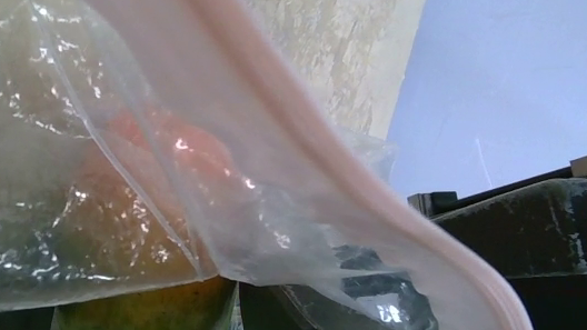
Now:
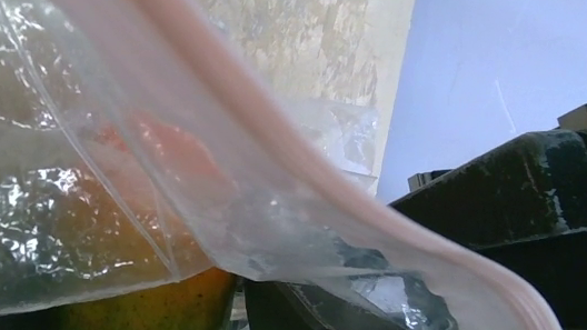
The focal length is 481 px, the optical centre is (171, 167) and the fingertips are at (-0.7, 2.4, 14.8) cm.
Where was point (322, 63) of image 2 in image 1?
[330, 91]
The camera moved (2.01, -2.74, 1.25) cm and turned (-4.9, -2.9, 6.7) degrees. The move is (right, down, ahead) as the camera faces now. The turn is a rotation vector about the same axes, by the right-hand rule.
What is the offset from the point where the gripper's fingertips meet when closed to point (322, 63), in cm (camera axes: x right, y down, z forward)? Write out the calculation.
In image 1: (330, 91)
Lens distortion: small
Corrected for the turn = (330, 91) rotated by (4.9, 2.9, -6.7) degrees = (348, 26)
Parallax in y = 26 − 63 = -37 px
Pixels from centre = 26 − 167 = -141 px
Depth = (focal length × move down − pixels from centre × move ahead) / parallax = (481 × (-2.74) − (-141) × 1.25) / (-37) = (-1317.94 − (-176.25)) / (-37) = -1141.69 / (-37) = 30.9 cm
Right of the camera = (x − centre x) × depth / focal length = (322 − 171) × 30.9 / 481 = 9.7 cm
Down from the camera = (y − centre y) × depth / focal length = (63 − 167) × 30.9 / 481 = -6.7 cm
From the fingertips = (right, down, depth) − fingertips = (9.7, -6.7, 30.9) − (-0.7, 2.4, 14.8) = (10.4, -9.1, 16.1) cm
If I closed now, would that point be between the fingertips? no
